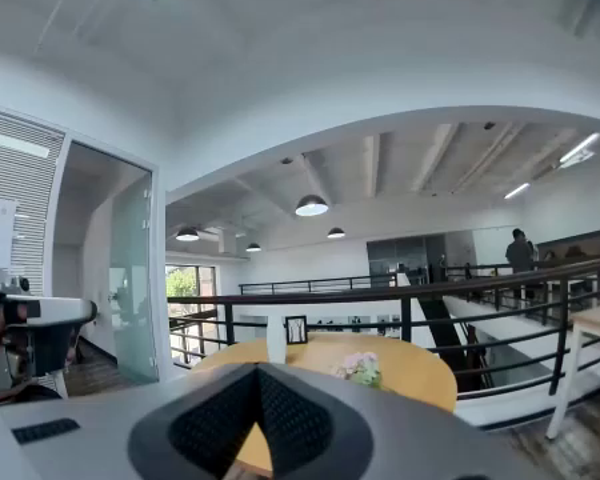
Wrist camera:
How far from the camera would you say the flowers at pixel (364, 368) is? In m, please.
approximately 0.513 m
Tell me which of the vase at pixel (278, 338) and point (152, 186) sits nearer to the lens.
the vase at pixel (278, 338)
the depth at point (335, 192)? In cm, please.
approximately 603.4 cm
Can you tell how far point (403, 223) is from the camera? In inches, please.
approximately 237.9 in
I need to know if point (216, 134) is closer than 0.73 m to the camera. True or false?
false
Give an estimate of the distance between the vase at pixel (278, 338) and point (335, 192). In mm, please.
approximately 5756 mm
